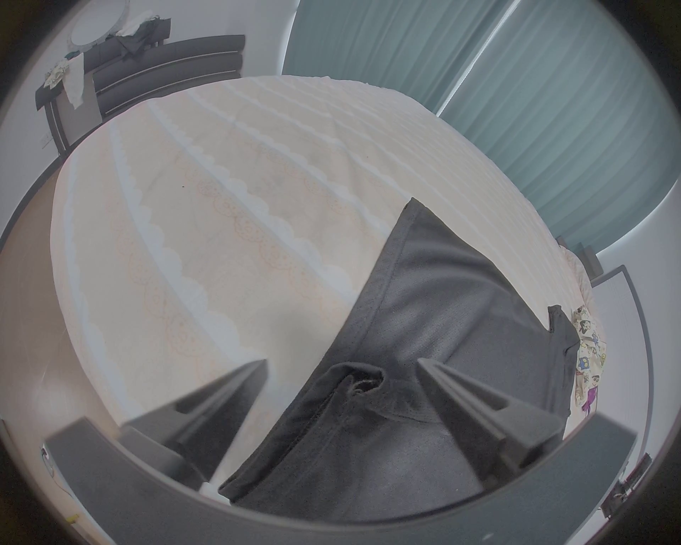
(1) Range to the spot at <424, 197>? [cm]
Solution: About 22.7 cm.
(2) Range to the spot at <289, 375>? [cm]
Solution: About 9.5 cm.
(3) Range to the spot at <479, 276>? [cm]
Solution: About 18.3 cm.
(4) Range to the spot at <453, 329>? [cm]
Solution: About 13.9 cm.
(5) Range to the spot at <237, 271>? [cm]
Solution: About 11.1 cm.
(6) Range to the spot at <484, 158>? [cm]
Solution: About 68.2 cm.
